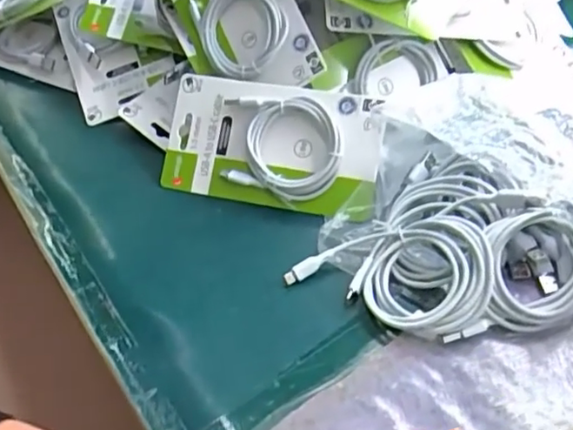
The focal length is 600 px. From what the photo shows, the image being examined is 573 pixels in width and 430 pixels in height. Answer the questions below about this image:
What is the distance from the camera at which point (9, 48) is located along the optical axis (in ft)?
2.127

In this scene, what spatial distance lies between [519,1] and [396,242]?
0.904 feet

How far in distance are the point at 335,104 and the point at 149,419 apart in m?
0.276

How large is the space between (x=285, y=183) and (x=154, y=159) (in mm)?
129

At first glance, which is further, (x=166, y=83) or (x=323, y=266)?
(x=166, y=83)

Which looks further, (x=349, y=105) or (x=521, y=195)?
(x=349, y=105)

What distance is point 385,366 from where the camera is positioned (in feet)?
1.277

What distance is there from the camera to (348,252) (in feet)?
1.475

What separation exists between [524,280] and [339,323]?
137 mm

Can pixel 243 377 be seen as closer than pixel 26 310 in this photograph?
Yes

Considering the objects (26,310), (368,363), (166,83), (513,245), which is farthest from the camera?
(26,310)

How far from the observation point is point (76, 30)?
0.599 meters

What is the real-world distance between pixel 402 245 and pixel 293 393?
132mm

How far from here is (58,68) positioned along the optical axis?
0.632 meters

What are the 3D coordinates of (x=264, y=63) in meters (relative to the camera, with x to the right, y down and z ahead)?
(-0.018, -0.127, 0.506)

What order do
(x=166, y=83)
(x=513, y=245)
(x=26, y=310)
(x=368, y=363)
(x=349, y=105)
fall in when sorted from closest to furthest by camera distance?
(x=368, y=363) < (x=513, y=245) < (x=349, y=105) < (x=166, y=83) < (x=26, y=310)

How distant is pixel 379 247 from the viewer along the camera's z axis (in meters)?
0.439

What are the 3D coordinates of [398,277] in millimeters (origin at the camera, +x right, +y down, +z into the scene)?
(80, 45, 433)

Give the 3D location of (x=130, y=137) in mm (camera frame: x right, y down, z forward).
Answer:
(-145, -72, 559)

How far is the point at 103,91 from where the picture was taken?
0.594 metres

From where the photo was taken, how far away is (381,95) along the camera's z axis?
0.504 metres

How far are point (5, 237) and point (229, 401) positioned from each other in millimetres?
1487

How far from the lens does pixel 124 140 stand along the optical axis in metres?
0.558
